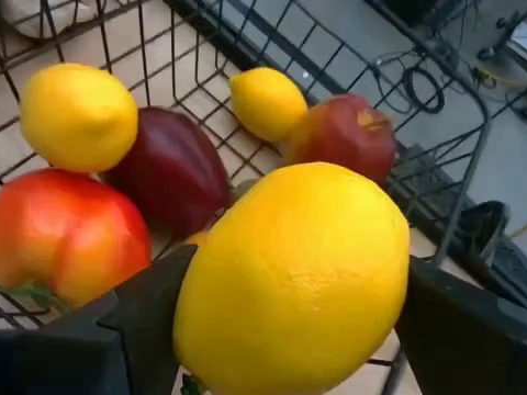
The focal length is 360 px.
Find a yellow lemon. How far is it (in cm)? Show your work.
Position in the image: (270, 108)
Endpoints: (242, 124), (288, 78)
Apparent size = √((288 − 242)² + (124 − 78)²) = 65 px
Real size ≈ 5.1 cm
Depth = focal length × real size ÷ apparent size = 360 × 5.1 ÷ 65 = 28.2 cm
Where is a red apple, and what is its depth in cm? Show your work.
Position in the image: (343, 133)
Endpoints: (299, 123), (396, 146)
Apparent size = √((396 − 299)² + (146 − 123)²) = 100 px
Real size ≈ 7.0 cm
Depth = focal length × real size ÷ apparent size = 360 × 7.0 ÷ 100 = 25.2 cm
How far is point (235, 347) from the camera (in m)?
0.071
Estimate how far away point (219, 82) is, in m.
0.322
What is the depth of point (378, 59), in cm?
190.8
